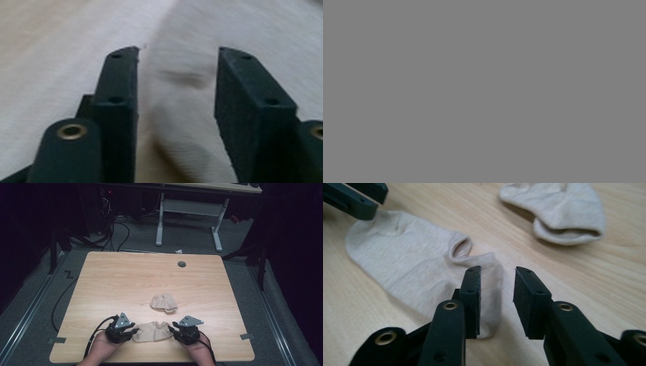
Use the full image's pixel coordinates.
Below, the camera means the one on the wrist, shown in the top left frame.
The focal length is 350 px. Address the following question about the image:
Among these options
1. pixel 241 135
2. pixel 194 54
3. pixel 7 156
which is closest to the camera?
pixel 241 135

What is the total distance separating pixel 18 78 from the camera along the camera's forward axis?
0.135 m

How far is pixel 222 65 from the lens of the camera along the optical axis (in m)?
0.098

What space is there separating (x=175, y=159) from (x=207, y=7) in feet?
0.223

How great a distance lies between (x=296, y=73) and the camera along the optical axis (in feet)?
0.461

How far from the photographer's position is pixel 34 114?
0.428 ft

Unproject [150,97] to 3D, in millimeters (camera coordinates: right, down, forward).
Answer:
(-4, 2, 136)

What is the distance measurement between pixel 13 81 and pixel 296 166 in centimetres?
10.7

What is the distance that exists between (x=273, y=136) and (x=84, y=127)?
1.55 inches

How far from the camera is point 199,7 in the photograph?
0.502 ft

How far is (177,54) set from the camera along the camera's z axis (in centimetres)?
14.4

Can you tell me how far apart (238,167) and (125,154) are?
0.091 feet

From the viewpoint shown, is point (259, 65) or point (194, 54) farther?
point (194, 54)

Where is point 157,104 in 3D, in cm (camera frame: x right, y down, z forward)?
(-0.2, 0.5, 13.5)

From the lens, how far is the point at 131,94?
0.263 ft

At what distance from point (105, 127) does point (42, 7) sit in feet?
0.309

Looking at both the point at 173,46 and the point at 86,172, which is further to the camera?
the point at 173,46

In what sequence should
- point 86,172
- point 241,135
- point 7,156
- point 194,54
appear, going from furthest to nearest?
point 194,54 > point 7,156 > point 241,135 > point 86,172

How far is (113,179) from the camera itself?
0.080 m

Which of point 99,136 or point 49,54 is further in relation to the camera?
point 49,54

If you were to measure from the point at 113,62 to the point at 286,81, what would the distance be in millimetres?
76

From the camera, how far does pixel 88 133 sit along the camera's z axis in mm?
71

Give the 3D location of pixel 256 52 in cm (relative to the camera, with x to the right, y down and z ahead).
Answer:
(3.8, -1.6, 14.4)
